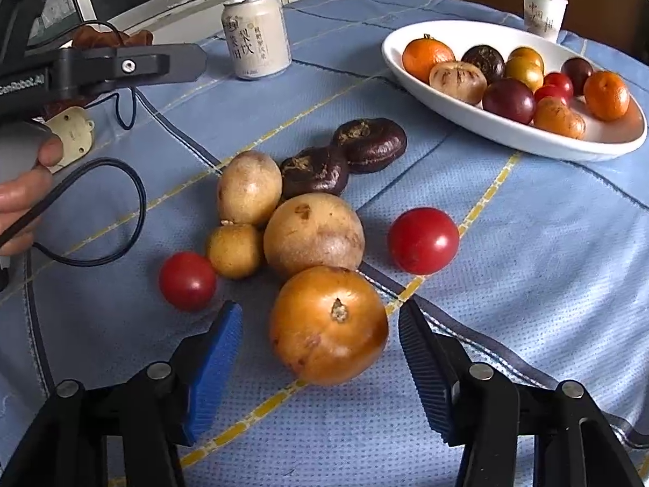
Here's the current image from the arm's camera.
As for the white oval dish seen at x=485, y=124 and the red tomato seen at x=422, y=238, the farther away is the white oval dish.
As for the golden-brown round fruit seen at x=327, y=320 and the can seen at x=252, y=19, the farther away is the can.
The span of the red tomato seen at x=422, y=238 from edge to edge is 3.2 centimeters.
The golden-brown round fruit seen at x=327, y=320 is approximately 4.2 centimeters in width.
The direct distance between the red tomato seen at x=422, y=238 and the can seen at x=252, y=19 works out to 27.0 centimeters.
